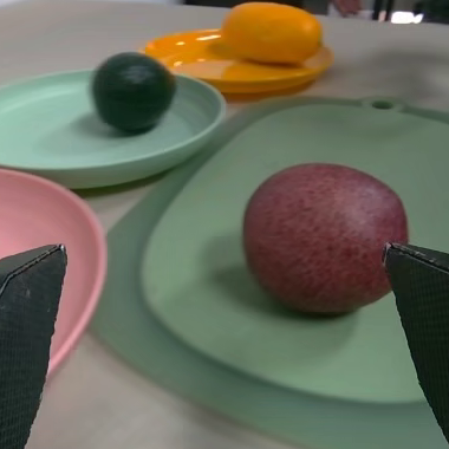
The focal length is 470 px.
the avocado is the destination; in depth from the camera, the maroon fruit located at 320,222 goes farther
the depth move for the maroon fruit located at 320,222 to reach the yellow fruit located at 271,33, relative to the camera, is farther
In this photo, the way the yellow fruit located at 271,33 must go, left or right, to reach the avocado is left.
The horizontal direction the maroon fruit located at 320,222 must move in the image to reach the avocado is left.
The maroon fruit located at 320,222 is the target; the vertical direction the yellow fruit located at 271,33 needs to travel in the image is down.
